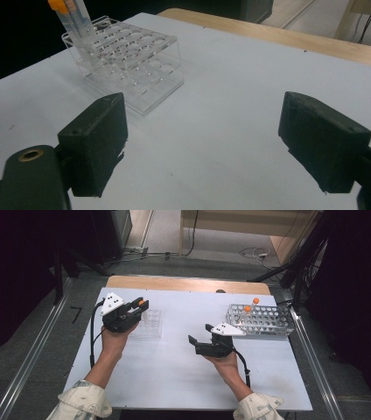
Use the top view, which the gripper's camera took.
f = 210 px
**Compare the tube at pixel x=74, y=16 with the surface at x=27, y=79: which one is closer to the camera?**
the tube at pixel x=74, y=16

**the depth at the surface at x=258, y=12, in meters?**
roughly 1.648 m

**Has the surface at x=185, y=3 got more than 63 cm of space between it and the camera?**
yep

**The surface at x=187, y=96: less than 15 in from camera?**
yep

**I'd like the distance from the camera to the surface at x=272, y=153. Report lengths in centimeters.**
roughly 20.4 cm

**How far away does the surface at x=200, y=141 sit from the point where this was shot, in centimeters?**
roughly 22.5 cm

